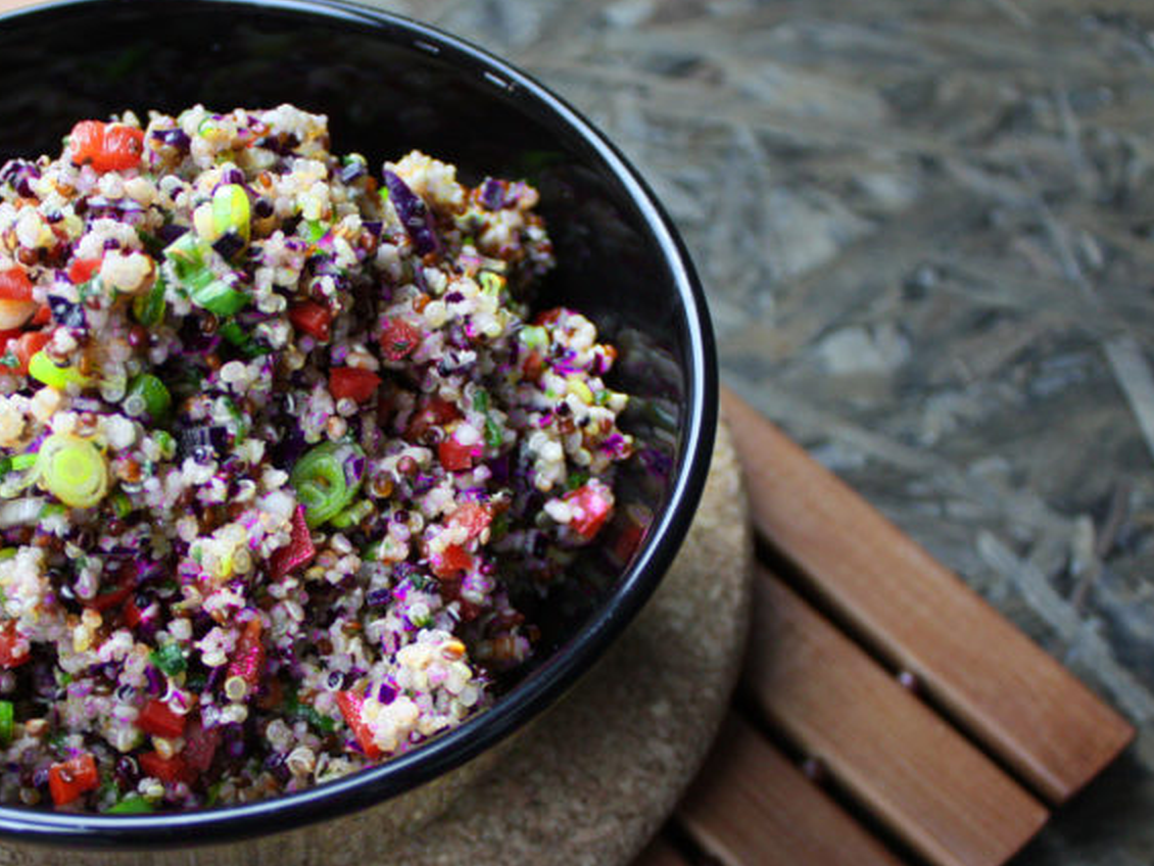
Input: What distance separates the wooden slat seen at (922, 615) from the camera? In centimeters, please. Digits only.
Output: 38.7
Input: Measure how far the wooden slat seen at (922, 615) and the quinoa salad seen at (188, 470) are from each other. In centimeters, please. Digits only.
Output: 15.6
